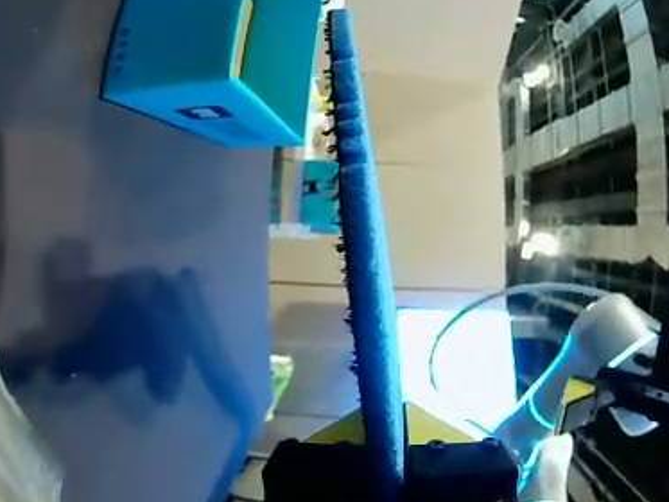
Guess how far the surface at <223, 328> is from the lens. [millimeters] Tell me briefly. Seen from the camera, the surface at <223, 328> lies at a depth of 670 mm.
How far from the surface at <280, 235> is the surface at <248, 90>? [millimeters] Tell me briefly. The real-world distance between the surface at <248, 90> and the surface at <280, 235> is approximately 1544 mm.
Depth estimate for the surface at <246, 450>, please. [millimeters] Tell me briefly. The surface at <246, 450> sits 759 mm from the camera.
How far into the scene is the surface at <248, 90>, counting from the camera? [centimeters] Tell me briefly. From where the picture was taken, the surface at <248, 90> is about 32.0 cm away.
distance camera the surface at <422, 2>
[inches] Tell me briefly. The distance from the camera to the surface at <422, 2> is 79.7 in.
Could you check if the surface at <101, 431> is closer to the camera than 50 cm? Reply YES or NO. YES.
